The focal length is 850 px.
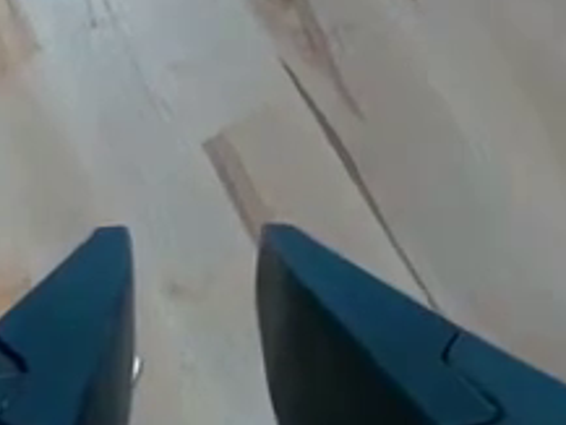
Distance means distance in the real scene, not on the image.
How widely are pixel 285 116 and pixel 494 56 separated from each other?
78 millimetres

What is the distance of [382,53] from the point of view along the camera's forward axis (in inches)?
13.06

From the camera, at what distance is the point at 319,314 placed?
83mm

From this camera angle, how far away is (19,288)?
13.45 inches

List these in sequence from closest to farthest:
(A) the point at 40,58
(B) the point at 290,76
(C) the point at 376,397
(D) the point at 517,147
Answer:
(C) the point at 376,397 → (D) the point at 517,147 → (B) the point at 290,76 → (A) the point at 40,58

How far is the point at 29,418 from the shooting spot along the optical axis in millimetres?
61

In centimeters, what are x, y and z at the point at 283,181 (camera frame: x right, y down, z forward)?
(-0.1, -1.2, 32.8)

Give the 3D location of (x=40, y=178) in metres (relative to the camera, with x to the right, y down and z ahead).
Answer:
(-0.104, -0.014, 0.353)

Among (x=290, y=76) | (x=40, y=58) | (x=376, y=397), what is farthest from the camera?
(x=40, y=58)

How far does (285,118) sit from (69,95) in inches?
3.84

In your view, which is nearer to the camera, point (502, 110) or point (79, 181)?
point (502, 110)

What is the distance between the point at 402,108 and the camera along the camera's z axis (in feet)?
1.06

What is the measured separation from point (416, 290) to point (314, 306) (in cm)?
22.8

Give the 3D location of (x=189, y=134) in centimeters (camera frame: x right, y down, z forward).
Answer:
(-3.8, -3.2, 34.2)

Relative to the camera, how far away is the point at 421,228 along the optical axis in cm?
31.3

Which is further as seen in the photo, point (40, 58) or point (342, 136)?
point (40, 58)

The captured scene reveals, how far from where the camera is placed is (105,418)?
3.06 inches

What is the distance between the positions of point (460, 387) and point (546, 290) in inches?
9.46

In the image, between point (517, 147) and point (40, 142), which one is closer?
point (517, 147)

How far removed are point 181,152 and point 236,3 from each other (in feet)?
0.22

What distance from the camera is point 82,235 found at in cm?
34.2

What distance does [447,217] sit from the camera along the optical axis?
312 mm

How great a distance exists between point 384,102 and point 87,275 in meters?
0.25
